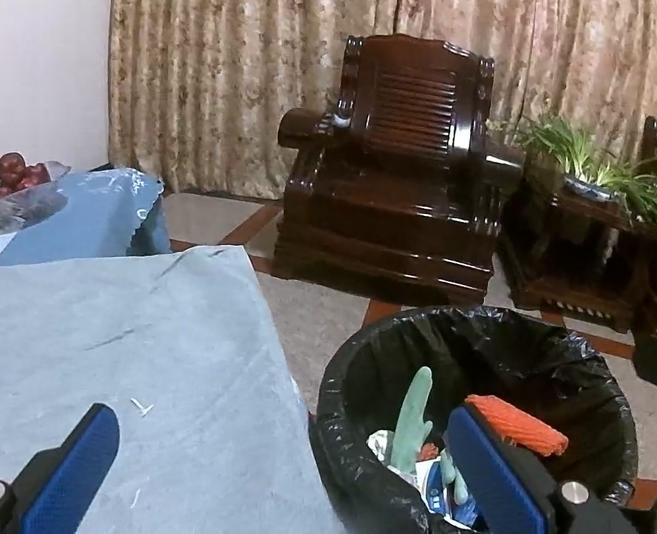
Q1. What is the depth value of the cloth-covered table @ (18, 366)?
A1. ~34.7 centimetres

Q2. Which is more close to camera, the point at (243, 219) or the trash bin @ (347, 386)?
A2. the trash bin @ (347, 386)

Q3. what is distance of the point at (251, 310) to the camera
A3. ~47.1 centimetres

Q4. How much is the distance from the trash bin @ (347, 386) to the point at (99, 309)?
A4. ~33.0 centimetres

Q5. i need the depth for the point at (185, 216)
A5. ~205.1 centimetres

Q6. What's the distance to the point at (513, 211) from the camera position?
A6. ~184.7 centimetres

